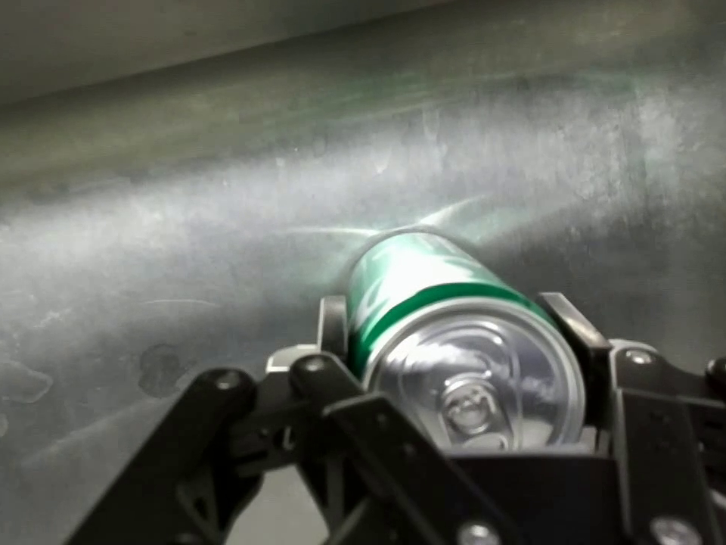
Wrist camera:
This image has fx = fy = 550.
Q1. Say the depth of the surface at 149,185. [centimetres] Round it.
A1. approximately 22 centimetres

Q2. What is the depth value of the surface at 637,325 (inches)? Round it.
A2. approximately 9 inches

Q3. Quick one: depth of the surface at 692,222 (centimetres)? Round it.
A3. approximately 22 centimetres

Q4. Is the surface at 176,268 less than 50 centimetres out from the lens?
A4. yes

